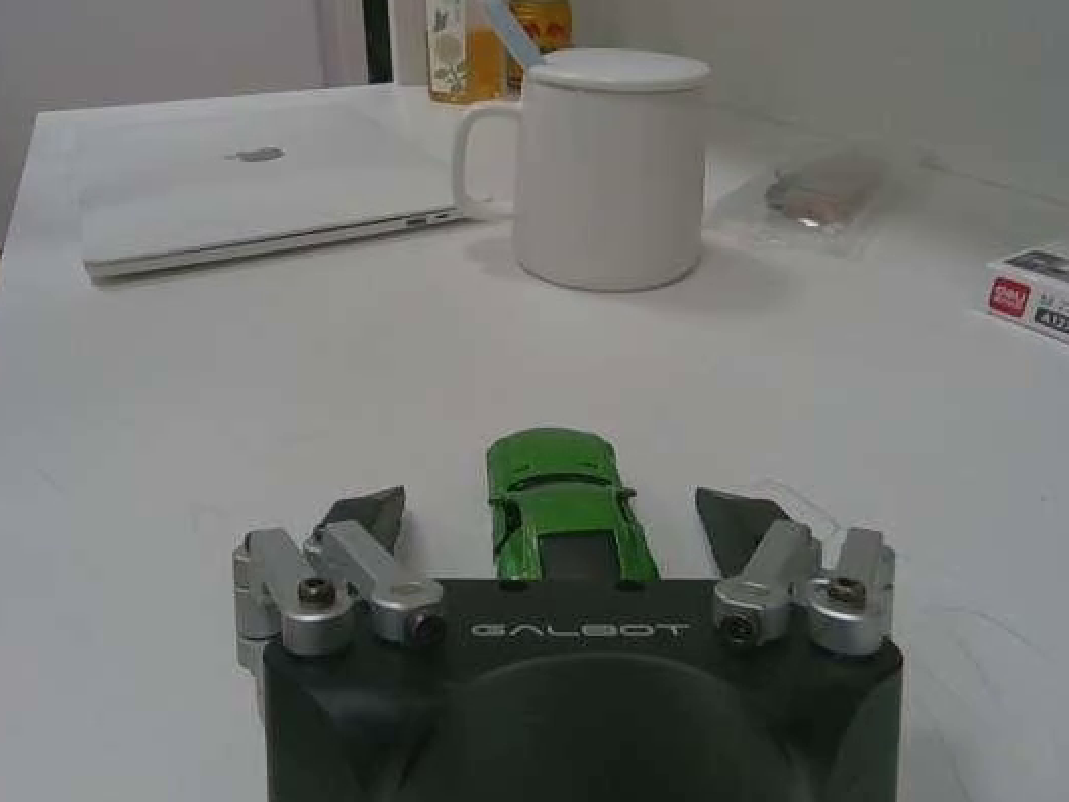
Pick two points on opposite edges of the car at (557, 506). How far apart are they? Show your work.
True size ≈ 3.5 cm
Edges: (492, 510), (631, 502)
Size in pixels = √((631 - 492)² + (510 - 502)²) = 139 px
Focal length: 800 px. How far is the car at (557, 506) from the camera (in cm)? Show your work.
Depth = focal length · true size / size in pixels = 800 · 3.5 / 139 = 20.1 cm
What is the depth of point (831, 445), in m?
0.259
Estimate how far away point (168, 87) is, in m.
2.189
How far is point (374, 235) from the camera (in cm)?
42.6
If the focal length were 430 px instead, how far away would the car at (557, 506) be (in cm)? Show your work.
Depth = focal length · true size / size in pixels = 430 · 3.5 / 139 = 10.8 cm
